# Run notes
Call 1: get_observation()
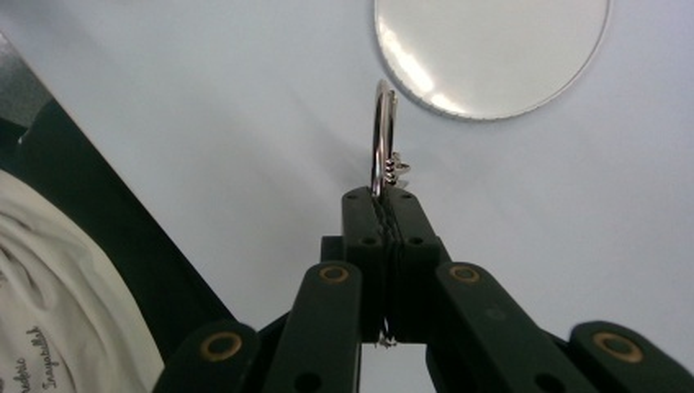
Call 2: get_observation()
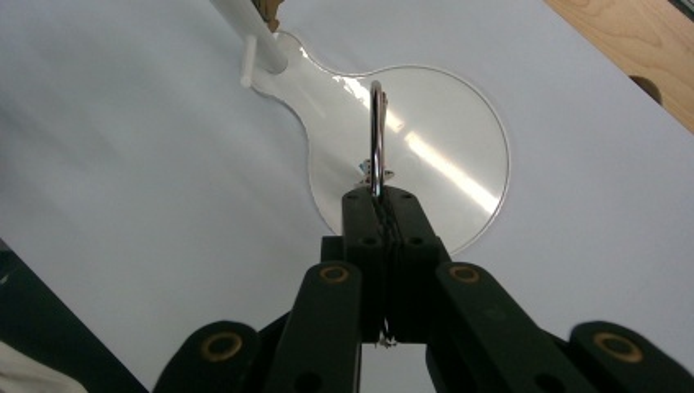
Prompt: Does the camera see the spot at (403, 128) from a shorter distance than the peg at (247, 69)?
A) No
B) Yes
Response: A) No

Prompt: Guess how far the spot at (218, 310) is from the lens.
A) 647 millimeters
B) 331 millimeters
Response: B) 331 millimeters

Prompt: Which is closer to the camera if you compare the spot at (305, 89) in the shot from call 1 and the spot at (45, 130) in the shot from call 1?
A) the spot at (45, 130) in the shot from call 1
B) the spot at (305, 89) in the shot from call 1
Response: B) the spot at (305, 89) in the shot from call 1

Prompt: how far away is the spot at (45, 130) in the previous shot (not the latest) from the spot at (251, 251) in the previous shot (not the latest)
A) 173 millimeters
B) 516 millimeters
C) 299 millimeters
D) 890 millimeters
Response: C) 299 millimeters

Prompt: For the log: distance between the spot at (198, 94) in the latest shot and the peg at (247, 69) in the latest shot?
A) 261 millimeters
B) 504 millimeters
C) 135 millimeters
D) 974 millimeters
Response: C) 135 millimeters

